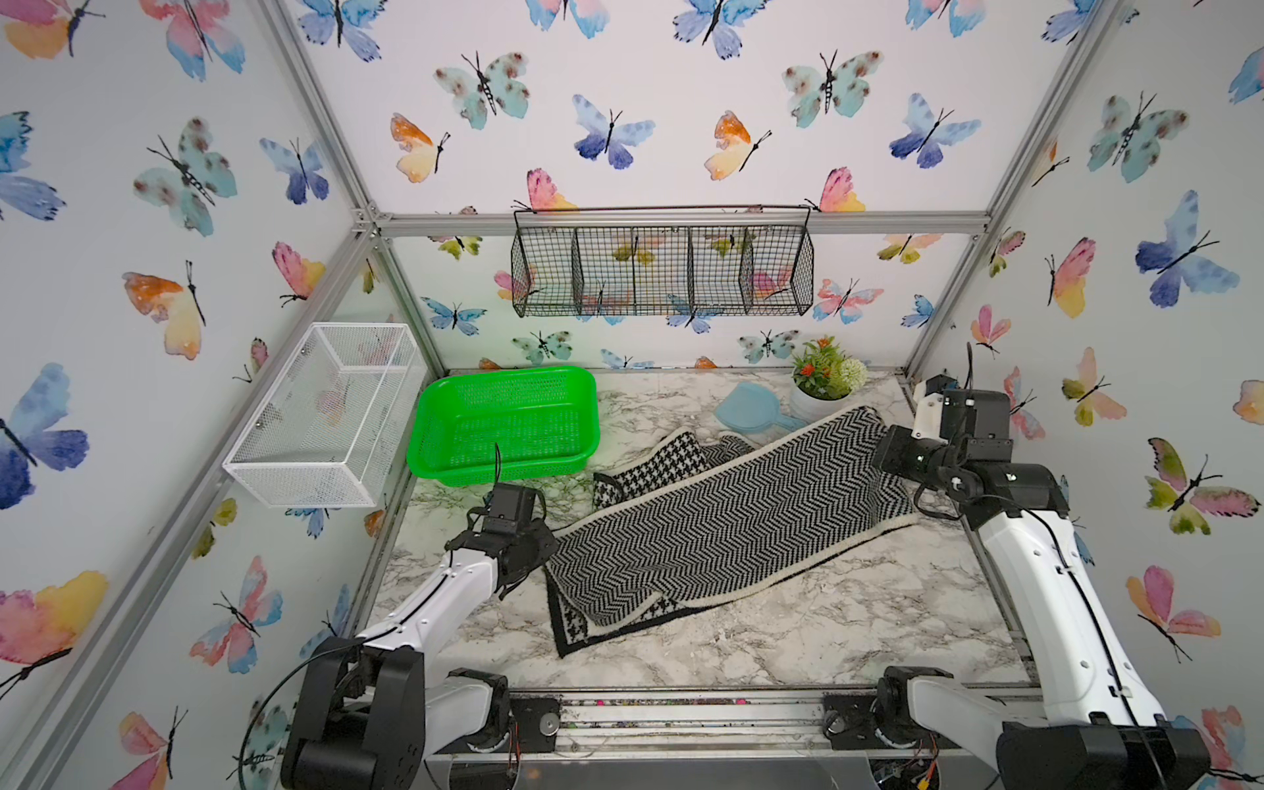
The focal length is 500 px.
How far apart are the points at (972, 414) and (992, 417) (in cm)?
1.9
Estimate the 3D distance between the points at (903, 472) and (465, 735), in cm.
65.2
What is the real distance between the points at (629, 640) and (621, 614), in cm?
4.4
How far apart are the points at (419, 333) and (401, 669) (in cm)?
88.8
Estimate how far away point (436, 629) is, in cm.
48.8
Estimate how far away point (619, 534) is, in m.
0.912
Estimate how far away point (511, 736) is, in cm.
73.7
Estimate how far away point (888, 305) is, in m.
1.123
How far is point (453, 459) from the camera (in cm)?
106.6
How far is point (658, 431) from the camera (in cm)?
112.1
